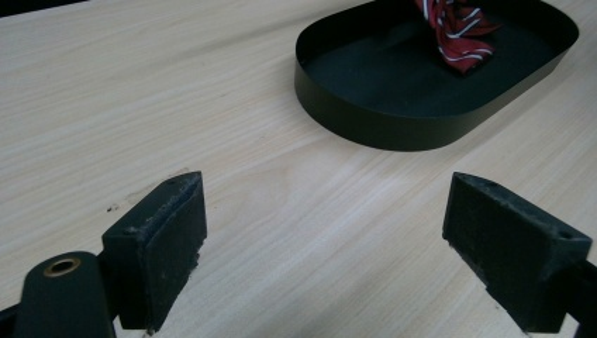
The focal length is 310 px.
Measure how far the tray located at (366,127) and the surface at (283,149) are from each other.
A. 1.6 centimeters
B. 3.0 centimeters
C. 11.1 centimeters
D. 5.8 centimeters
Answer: D
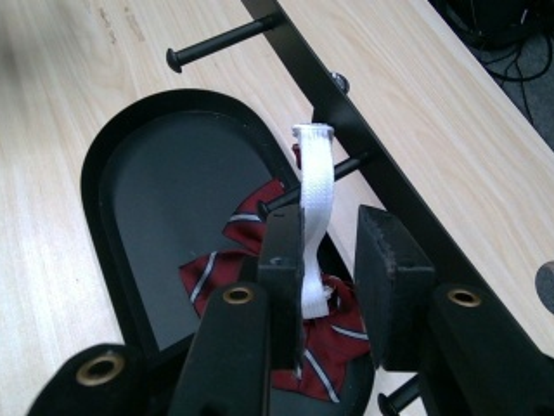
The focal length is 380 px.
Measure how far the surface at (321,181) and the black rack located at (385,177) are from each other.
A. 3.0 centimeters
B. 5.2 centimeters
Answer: A
